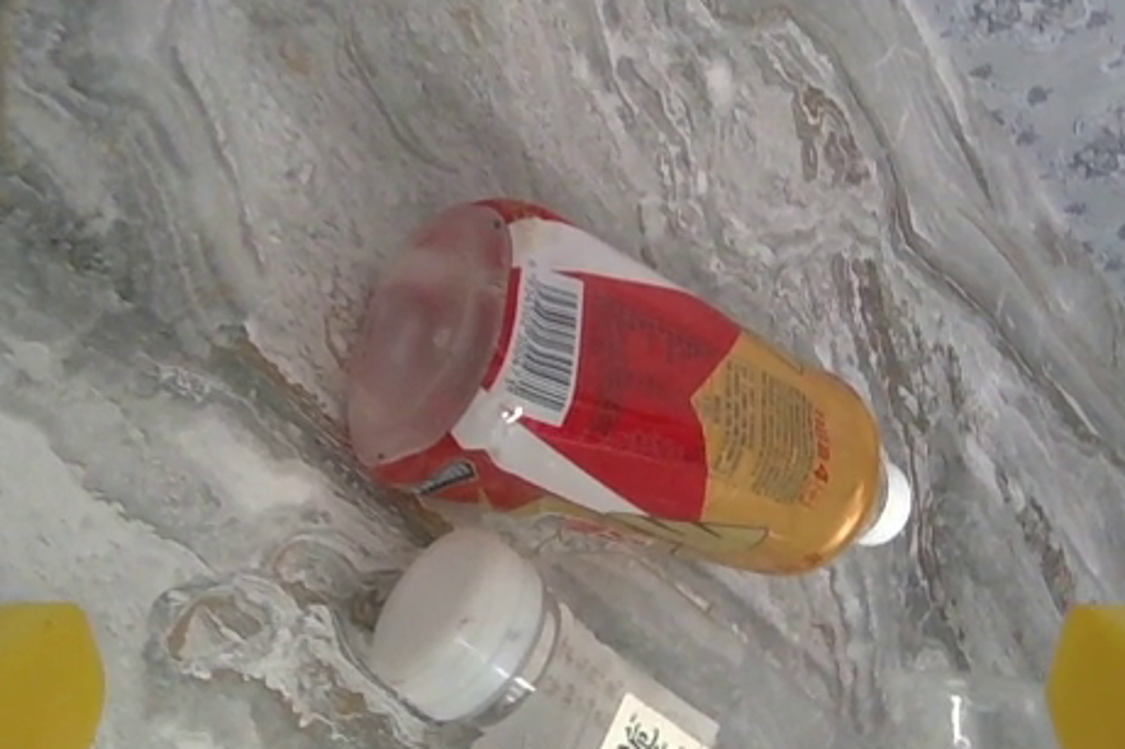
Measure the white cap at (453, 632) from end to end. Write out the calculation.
True size ≈ 3.8 cm
Edge pixels: (402, 695), (516, 556)
Size in the image = √((516 - 402)² + (695 - 556)²) = 180 px
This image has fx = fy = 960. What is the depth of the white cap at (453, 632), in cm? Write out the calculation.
Distance = focal length · true size / size in the image = 960 · 3.8 / 180 = 20.3 cm
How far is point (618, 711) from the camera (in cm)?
21.4
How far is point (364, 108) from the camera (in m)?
0.265
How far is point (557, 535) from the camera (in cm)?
27.6
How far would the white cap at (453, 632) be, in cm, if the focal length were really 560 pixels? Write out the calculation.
Distance = focal length · true size / size in the image = 560 · 3.8 / 180 = 11.8 cm
